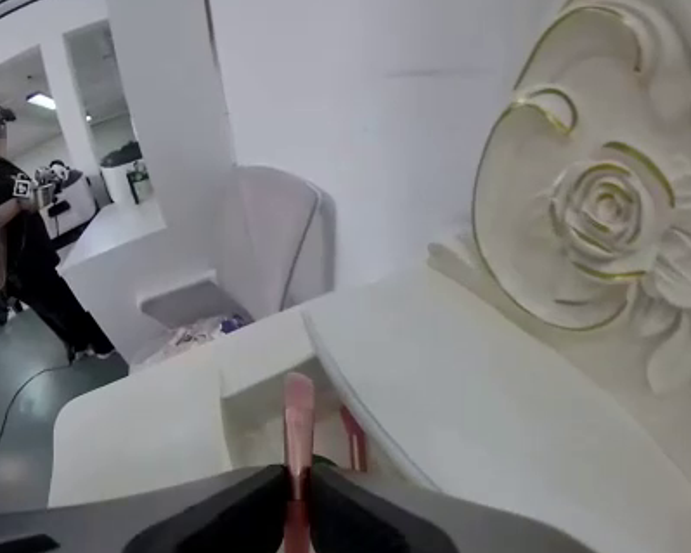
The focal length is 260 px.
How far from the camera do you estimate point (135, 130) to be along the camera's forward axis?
1.828 feet

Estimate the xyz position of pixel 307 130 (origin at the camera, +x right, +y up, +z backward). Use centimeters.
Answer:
(-5.3, 23.0, -39.9)

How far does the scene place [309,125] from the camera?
15.37 inches

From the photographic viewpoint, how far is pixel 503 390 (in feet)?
0.439

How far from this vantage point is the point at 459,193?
23.3 centimetres

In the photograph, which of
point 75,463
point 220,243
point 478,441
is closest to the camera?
point 478,441

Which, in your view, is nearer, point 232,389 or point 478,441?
point 478,441

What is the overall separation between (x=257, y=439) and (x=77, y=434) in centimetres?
22.1

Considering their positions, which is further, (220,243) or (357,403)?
(220,243)

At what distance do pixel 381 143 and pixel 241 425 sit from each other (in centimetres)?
31.2

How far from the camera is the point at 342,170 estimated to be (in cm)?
36.6

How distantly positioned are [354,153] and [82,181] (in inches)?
92.98

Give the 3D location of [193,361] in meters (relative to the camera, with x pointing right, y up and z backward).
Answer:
(-0.174, -0.092, -0.255)

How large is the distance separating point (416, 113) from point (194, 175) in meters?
0.687

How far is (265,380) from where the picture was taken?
0.526ft

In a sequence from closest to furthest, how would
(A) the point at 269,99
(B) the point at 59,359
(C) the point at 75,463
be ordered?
(C) the point at 75,463 < (A) the point at 269,99 < (B) the point at 59,359

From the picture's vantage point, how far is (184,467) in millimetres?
152

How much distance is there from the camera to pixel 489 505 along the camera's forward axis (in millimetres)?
81

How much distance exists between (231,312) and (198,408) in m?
0.695

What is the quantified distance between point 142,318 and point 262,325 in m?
0.715

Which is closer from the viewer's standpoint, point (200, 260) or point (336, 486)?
point (336, 486)

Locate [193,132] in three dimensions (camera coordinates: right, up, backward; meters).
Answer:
(-0.408, 0.432, -0.650)

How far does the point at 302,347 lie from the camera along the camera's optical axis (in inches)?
7.26
